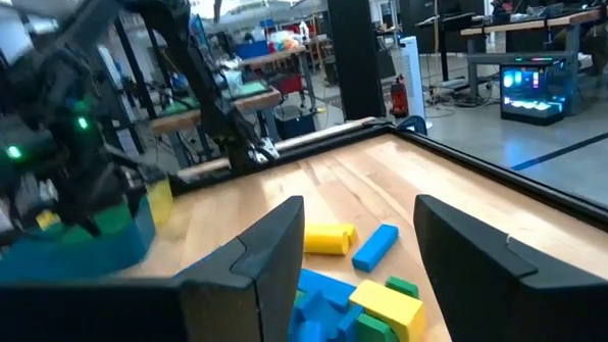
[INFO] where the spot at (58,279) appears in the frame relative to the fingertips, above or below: below
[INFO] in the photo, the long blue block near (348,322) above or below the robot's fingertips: below
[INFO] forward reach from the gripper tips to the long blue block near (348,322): 11.9 centimeters
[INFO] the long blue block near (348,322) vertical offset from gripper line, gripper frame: 17.3 centimeters down
